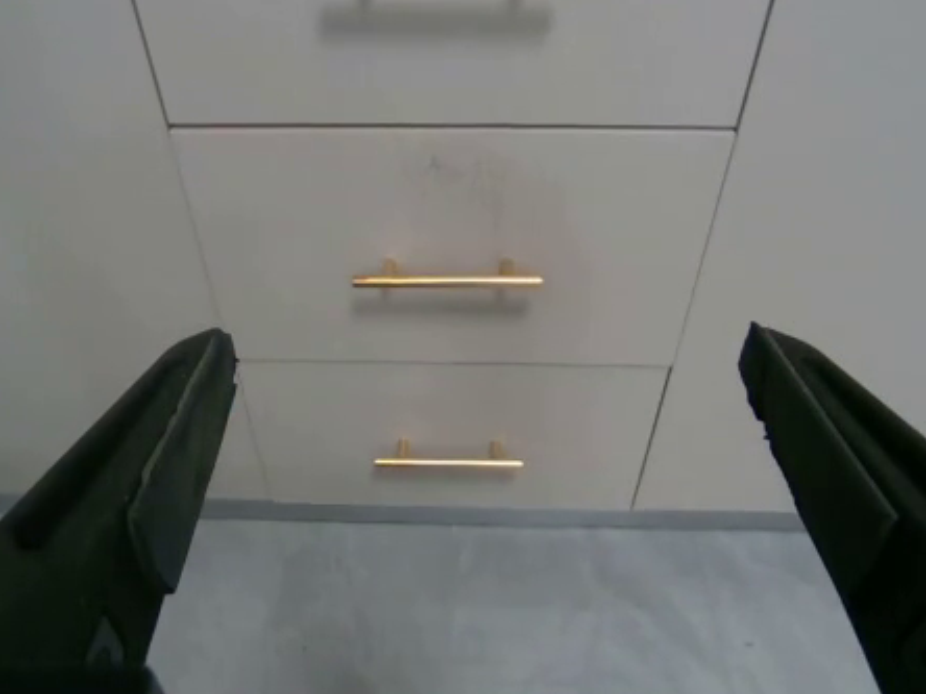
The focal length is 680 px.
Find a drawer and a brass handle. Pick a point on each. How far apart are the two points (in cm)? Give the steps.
Drawer: pixel (607, 57), depth: about 46.5 cm
Brass handle: pixel (497, 463), depth: about 76.2 cm
Offset across the image: about 32.8 cm
Depth offset = 76.2 - 46.5 = 29.7 cm
Straight-line distance = sqrt(offset across the image^2 + depth offset^2) = sqrt(32.8^2 + 29.7^2) = 44.2 cm
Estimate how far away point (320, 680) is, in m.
0.718
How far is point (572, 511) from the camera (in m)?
0.850
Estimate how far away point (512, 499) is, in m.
0.848
